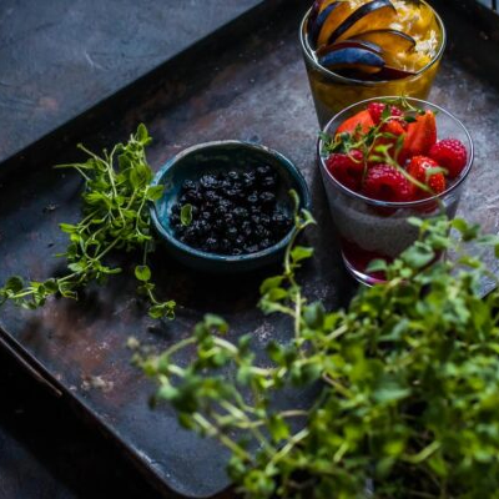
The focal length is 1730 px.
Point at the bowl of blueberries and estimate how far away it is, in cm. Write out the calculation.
Pixel: (227, 206)
Edges: (151, 217), (308, 193)
Apparent size = √((308 − 151)² + (217 − 193)²) = 159 px
Real size ≈ 8.8 cm
Distance = focal length × real size / apparent size = 1730 × 8.8 / 159 = 95.7 cm
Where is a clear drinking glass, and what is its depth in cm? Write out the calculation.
Pixel: (386, 217)
Edges: (346, 267), (450, 115)
Apparent size = √((450 − 346)² + (267 − 115)²) = 184 px
Real size ≈ 9.9 cm
Distance = focal length × real size / apparent size = 1730 × 9.9 / 184 = 93.1 cm
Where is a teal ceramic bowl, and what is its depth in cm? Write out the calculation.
Pixel: (216, 165)
Edges: (154, 228), (297, 170)
Apparent size = √((297 − 154)² + (228 − 170)²) = 154 px
Real size ≈ 8.8 cm
Distance = focal length × real size / apparent size = 1730 × 8.8 / 154 = 98.9 cm
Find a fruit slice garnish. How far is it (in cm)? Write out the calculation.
Pixel: (388, 40)
Edges: (351, 38), (414, 45)
Apparent size = √((414 − 351)² + (45 − 38)²) = 63 px
Real size ≈ 3.6 cm
Distance = focal length × real size / apparent size = 1730 × 3.6 / 63 = 98.9 cm
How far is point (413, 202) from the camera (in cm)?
90.1
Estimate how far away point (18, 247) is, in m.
0.97
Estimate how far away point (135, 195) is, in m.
0.96
